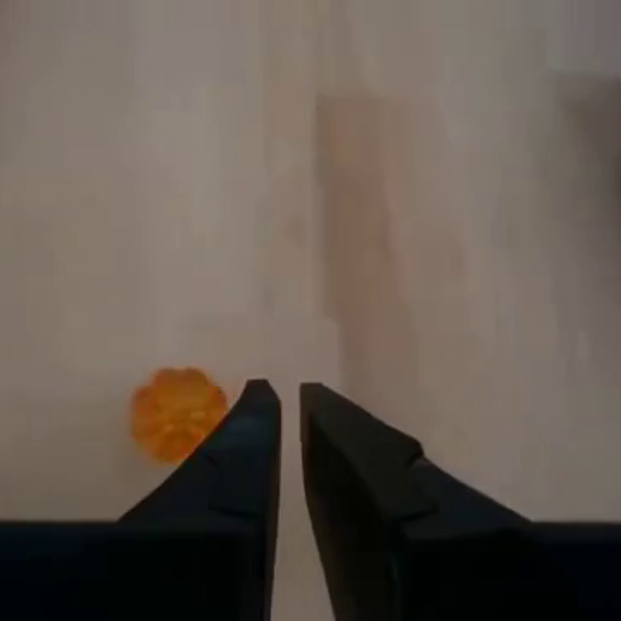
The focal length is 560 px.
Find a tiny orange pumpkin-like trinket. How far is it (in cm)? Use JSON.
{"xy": [180, 406], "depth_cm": 13.9}
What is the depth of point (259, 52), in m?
0.177
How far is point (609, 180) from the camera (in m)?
0.200
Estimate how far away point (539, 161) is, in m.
0.194
